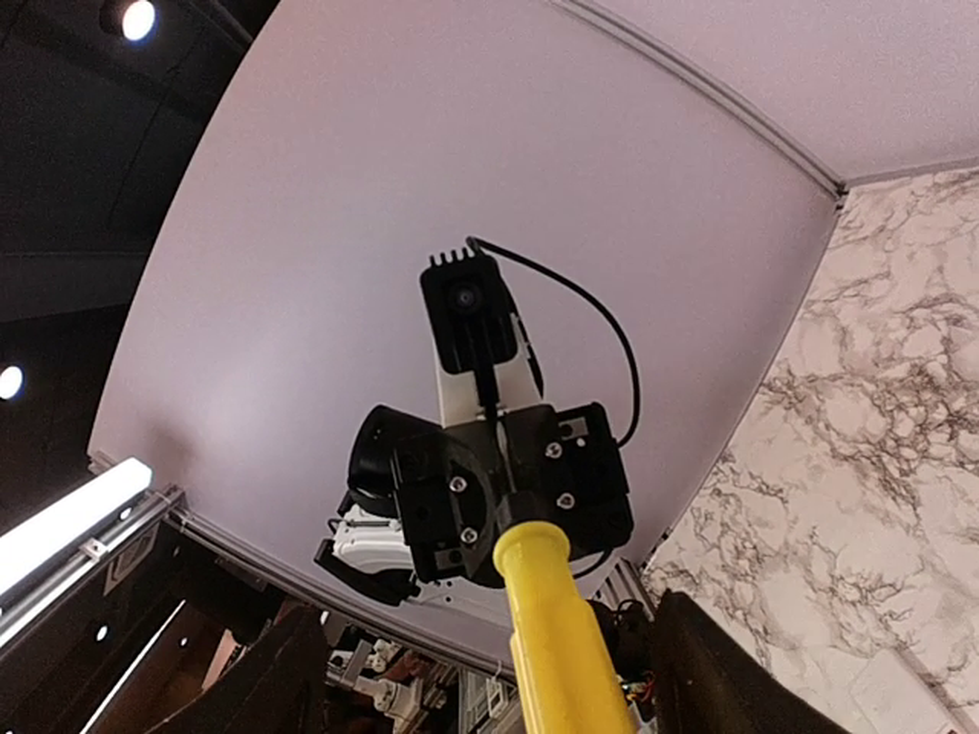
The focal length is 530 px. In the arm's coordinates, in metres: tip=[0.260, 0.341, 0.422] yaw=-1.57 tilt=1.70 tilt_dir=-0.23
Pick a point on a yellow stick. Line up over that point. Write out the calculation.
Yellow stick: at (566, 673)
Where the gripper would land: (523, 641)
Offset right in the picture ≈ 0.005 m
Offset up in the picture ≈ -0.013 m
Picture right, in the arm's axes = (cos(yaw), sin(yaw)) = (cos(-1.57), sin(-1.57)) = (0.001, -1.000)
Picture up, in the arm's axes = (-sin(yaw), cos(yaw)) = (1.000, 0.001)
Move = offset right × picture right + offset up × picture up = 0.005 × (0.001, -1.000) + (-0.013) × (1.000, 0.001) = (-0.013, -0.005) m
Target = tip + move = (0.260, 0.341) + (-0.013, -0.005) = (0.247, 0.336) m
Length of the move = √((-0.013)² + (-0.005)²) = 0.014 m
Lined up to begin with (within 0.02 m)? 0.014 < 0.02, so yes
